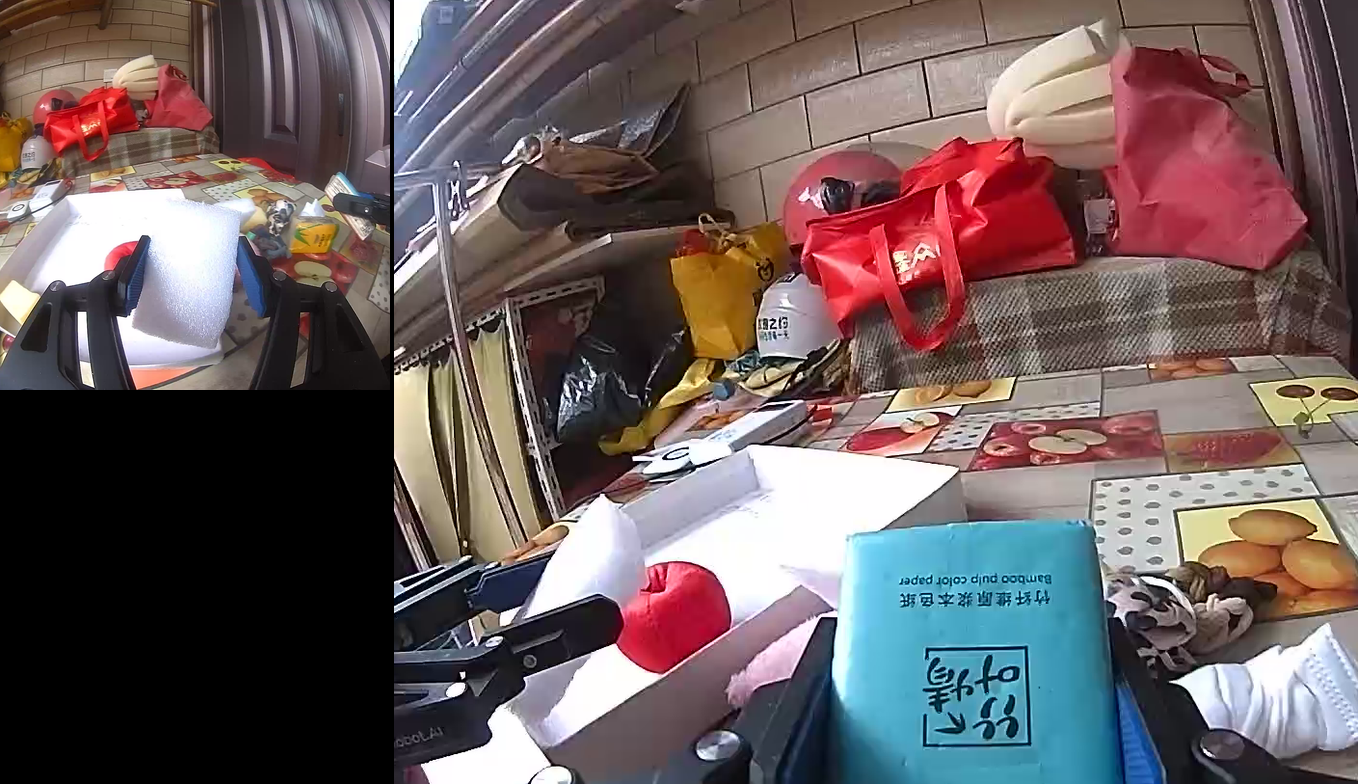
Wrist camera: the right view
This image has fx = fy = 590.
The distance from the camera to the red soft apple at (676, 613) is 27.9 cm.
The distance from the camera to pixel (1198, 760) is 6.1 cm.
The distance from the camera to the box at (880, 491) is 43.6 cm.
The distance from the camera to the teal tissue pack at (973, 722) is 8.2 cm.
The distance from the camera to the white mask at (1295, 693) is 14.4 cm.
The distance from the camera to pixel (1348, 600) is 20.8 cm.
